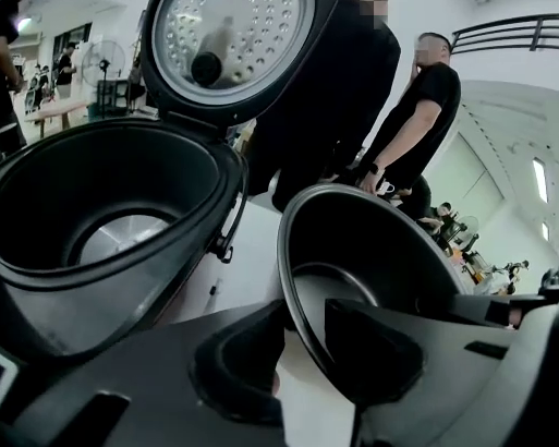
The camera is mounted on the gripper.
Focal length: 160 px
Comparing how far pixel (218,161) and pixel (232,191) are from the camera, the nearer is pixel (232,191).
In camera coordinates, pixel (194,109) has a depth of 7.6 inches.
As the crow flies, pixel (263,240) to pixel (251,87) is 11.3 inches.
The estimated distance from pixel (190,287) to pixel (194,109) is 10.2 inches.
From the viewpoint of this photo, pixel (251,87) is 6.8 inches away.
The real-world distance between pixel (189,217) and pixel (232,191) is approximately 2.0 inches.
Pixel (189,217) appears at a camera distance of 4.1 inches.
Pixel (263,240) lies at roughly 14.6 inches from the camera.
